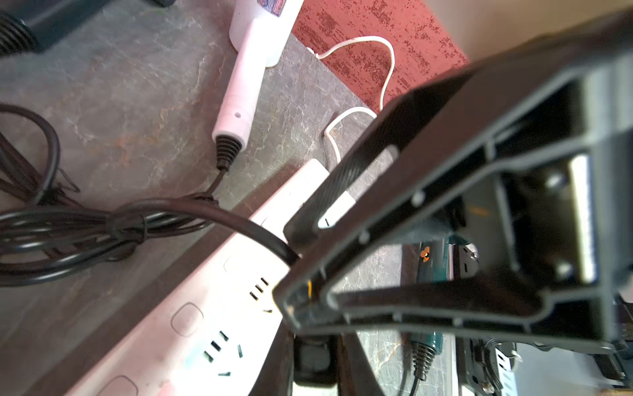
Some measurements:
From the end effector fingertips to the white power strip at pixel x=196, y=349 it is 90 millimeters.
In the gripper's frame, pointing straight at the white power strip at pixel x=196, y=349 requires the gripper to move down.
